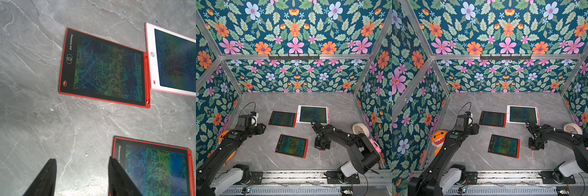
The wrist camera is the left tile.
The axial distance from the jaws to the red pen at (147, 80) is 22.5 centimeters.
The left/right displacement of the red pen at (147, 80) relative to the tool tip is 15.9 centimeters to the right.
